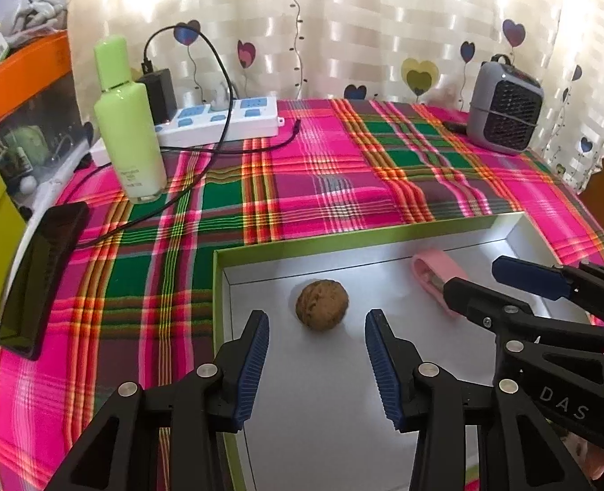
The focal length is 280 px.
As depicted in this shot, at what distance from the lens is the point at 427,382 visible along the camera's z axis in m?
0.067

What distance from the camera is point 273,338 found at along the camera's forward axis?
0.498 ft

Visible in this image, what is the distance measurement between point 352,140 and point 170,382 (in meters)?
0.296

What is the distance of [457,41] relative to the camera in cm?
33.3

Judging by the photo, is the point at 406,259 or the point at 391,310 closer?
the point at 391,310

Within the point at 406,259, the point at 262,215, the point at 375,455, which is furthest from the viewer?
the point at 262,215

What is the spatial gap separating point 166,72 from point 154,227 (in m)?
0.203

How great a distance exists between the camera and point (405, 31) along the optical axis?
340 millimetres

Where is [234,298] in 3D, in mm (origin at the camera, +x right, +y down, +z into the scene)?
(-43, 33, 168)

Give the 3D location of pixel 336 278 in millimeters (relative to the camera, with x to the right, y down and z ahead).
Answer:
(23, 22, 177)

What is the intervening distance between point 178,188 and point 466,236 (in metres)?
0.256

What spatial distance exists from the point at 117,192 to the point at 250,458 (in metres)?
0.271

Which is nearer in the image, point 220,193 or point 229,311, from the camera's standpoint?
point 229,311

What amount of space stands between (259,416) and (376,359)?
0.074 meters

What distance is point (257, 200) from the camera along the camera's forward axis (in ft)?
0.745

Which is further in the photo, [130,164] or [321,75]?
[321,75]

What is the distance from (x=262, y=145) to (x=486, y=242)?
0.806 ft

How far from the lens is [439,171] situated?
26.5cm

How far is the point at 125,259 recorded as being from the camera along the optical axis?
188mm

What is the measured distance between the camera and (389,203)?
22.7 centimetres

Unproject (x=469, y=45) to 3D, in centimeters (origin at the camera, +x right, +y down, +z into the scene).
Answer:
(29.7, -36.6, 33.4)

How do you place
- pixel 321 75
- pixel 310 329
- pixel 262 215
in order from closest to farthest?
pixel 310 329 < pixel 262 215 < pixel 321 75

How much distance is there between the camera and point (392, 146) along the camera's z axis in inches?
11.75
